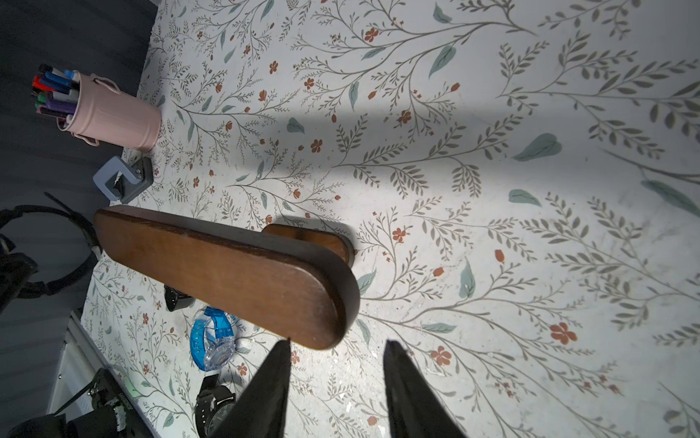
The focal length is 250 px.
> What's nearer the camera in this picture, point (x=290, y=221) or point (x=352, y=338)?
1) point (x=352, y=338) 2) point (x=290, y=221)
1)
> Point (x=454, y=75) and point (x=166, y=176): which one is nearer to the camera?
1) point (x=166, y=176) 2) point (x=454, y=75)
2)
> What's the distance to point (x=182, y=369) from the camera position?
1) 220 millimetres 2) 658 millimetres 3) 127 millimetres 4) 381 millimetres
4)
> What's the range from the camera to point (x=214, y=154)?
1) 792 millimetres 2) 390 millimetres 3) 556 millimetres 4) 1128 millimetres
2)
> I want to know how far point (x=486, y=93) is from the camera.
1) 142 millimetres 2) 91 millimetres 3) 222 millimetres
3)
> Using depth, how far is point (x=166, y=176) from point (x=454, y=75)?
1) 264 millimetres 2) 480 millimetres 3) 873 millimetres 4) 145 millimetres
2)
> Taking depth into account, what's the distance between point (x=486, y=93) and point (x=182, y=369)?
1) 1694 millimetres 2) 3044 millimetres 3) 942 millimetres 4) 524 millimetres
4)
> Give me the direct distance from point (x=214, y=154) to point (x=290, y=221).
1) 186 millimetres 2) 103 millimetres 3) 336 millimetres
1)
